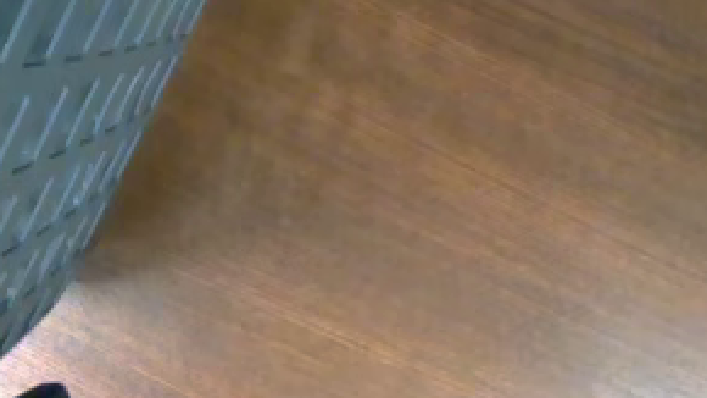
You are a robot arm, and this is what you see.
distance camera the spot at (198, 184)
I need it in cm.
about 41.5 cm

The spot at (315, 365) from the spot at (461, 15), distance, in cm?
about 19.4 cm

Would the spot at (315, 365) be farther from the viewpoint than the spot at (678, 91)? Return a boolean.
true

